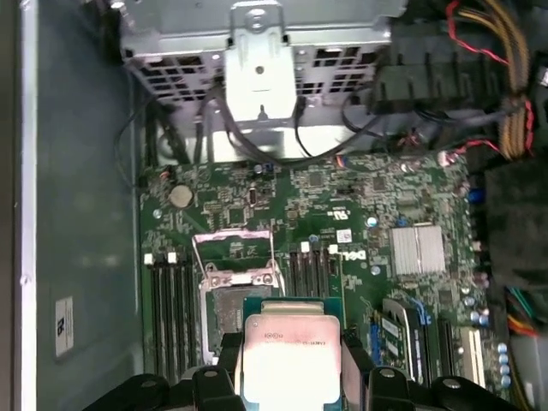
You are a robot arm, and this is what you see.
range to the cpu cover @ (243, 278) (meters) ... 0.299
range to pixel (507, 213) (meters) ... 0.260
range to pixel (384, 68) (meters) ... 0.244
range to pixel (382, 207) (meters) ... 0.311
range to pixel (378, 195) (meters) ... 0.312
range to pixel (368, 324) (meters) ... 0.302
